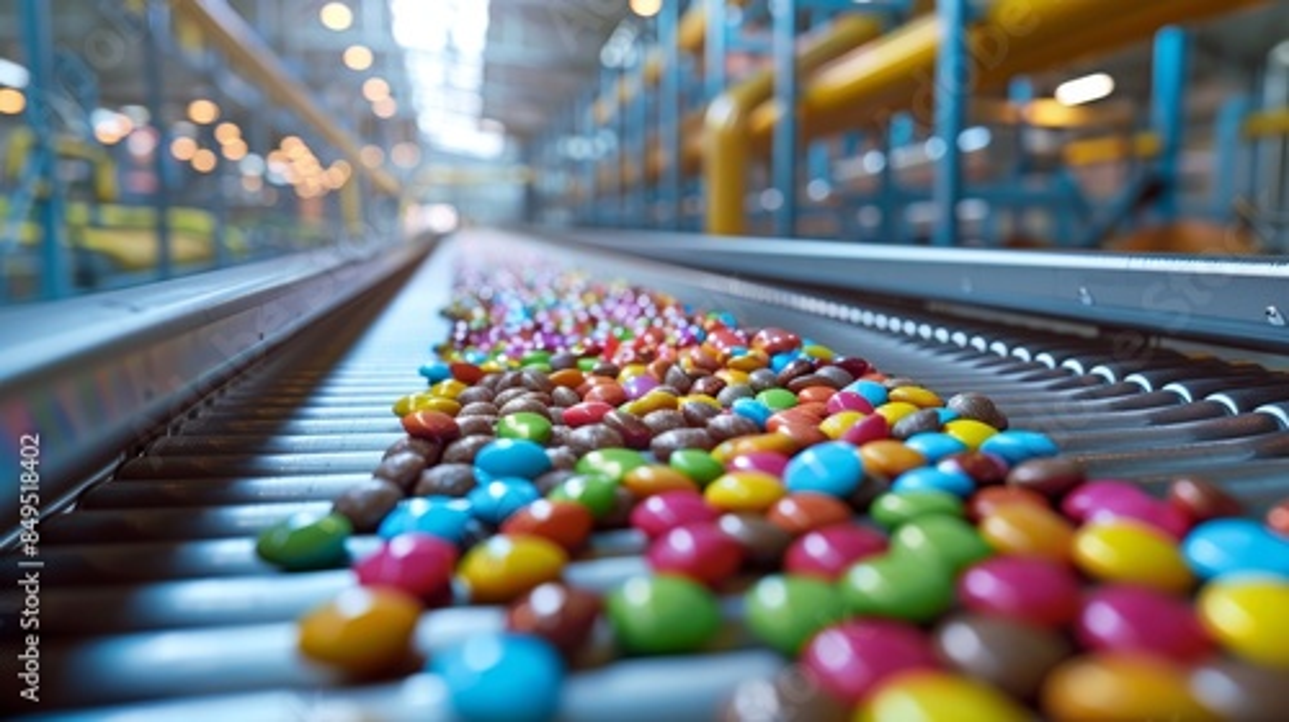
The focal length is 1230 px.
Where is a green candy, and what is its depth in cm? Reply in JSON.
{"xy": [663, 614], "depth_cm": 14.5}
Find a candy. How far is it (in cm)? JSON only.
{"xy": [864, 656], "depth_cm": 13.1}
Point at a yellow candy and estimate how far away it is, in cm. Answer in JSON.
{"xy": [359, 630], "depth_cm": 14.2}
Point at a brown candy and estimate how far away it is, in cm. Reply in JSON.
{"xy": [1001, 651], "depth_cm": 13.1}
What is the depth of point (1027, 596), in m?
0.14
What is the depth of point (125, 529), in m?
0.19
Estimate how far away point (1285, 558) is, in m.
0.15
